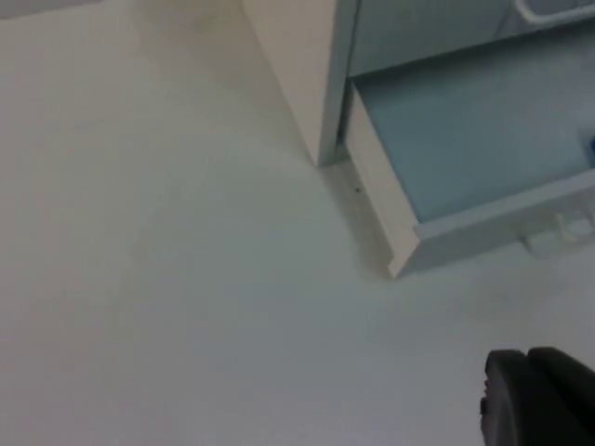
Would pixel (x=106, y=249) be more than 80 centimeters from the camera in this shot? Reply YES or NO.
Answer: NO.
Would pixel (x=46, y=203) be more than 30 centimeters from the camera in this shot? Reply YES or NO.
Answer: YES.
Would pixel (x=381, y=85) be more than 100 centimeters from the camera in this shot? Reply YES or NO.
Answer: NO.
